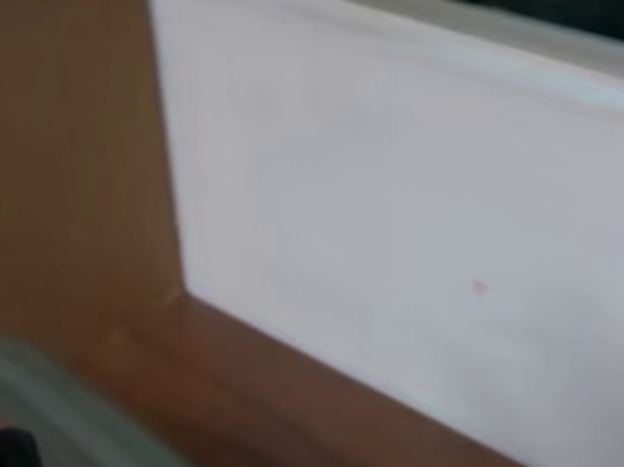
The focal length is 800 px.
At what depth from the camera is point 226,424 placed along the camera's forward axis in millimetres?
750

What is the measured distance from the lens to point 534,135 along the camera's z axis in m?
0.535

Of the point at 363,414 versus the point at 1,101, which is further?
the point at 363,414

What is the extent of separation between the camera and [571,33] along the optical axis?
52.9cm

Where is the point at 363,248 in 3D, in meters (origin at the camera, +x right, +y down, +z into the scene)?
(0.047, 0.012, 0.695)

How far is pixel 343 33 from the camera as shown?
60.1cm

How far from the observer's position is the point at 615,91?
19.24 inches

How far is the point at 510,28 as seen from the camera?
545 millimetres

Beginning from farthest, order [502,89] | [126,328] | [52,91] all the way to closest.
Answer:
1. [126,328]
2. [52,91]
3. [502,89]

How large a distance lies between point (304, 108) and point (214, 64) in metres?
0.103

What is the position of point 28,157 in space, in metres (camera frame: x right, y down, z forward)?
(-0.229, -0.063, 0.682)

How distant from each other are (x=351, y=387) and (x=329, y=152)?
9.60 inches

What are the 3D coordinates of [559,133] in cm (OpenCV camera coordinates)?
(16.8, -6.8, 52.1)

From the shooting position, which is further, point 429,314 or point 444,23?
point 429,314

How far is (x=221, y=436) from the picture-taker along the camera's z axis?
739mm

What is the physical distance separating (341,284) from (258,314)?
5.41 inches

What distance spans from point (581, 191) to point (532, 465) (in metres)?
0.278

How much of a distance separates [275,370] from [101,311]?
0.178 m

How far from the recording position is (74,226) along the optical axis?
0.748m

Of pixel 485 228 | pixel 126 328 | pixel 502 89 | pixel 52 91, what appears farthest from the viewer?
pixel 126 328

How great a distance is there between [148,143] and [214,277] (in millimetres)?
165

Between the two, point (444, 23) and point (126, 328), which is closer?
point (444, 23)

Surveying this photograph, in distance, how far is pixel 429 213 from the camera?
628 millimetres
